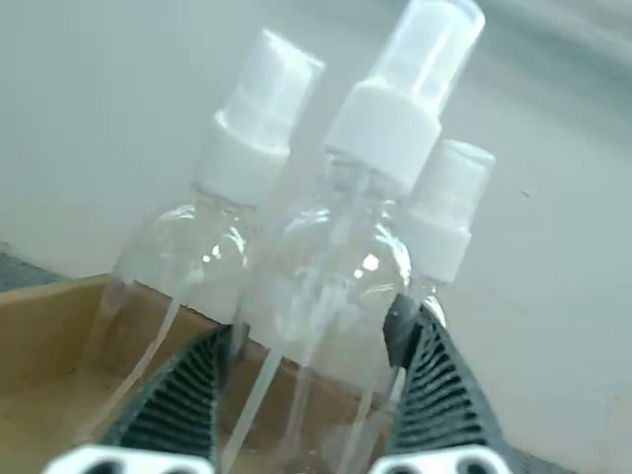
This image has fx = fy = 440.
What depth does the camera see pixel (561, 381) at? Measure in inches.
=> 11.4
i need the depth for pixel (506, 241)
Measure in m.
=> 0.275
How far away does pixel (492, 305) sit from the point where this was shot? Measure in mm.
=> 282
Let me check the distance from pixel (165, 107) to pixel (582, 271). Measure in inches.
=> 10.7
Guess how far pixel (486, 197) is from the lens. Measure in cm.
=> 27.0
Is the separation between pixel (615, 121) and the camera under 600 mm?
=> yes
